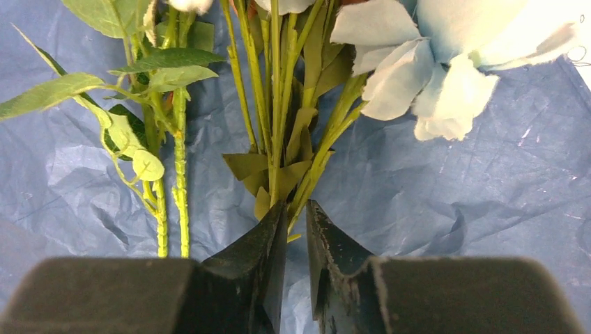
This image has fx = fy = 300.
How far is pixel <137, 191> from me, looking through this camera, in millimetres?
approx. 180 millimetres

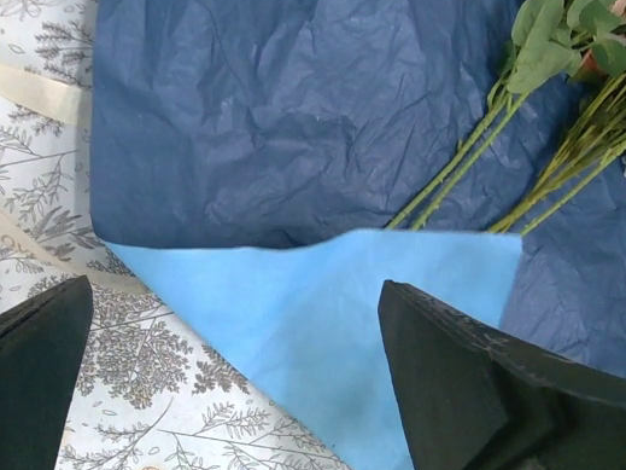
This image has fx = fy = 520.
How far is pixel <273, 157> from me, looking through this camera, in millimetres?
approx. 384 millimetres

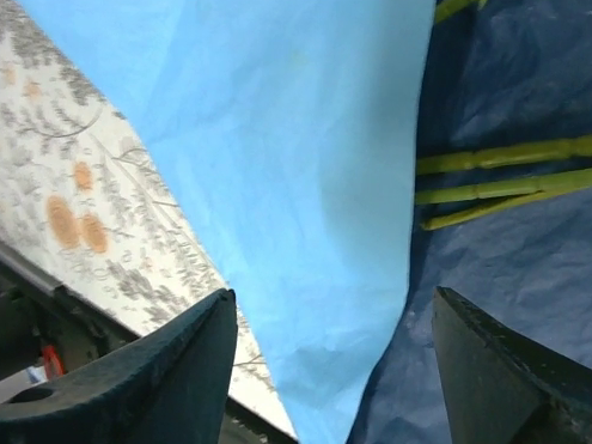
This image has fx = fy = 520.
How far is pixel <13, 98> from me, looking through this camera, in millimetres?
approx. 371 millimetres

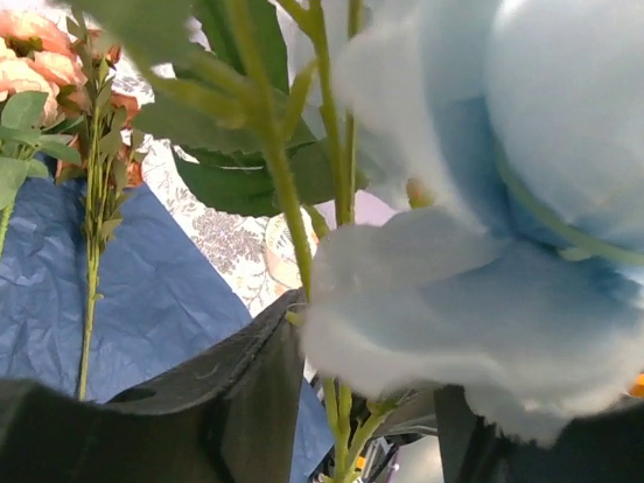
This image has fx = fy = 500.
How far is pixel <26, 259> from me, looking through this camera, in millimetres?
approx. 461 millimetres

